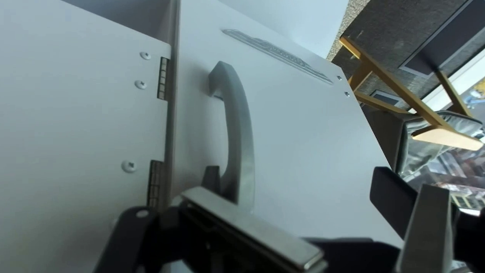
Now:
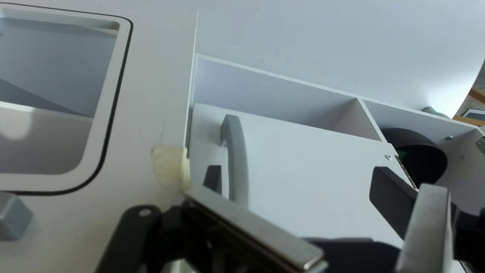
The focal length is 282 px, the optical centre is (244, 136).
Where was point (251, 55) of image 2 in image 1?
out of view
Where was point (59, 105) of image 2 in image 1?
out of view
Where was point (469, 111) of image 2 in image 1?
[376, 92]
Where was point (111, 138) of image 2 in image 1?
out of view
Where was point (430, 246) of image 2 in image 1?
on the gripper
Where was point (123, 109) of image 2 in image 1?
out of view
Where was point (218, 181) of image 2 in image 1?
on the gripper
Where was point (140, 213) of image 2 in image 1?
on the gripper
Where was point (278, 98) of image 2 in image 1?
out of view
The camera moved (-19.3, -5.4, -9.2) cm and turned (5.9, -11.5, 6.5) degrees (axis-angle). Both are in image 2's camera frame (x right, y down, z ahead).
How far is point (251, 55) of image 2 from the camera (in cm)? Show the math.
Match in image 1: out of view, so can't triangulate
Depth by eye ≈ 42.8 cm
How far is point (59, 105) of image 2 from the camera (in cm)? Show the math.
Match in image 1: out of view, so can't triangulate
Depth by eye ≈ 38.3 cm
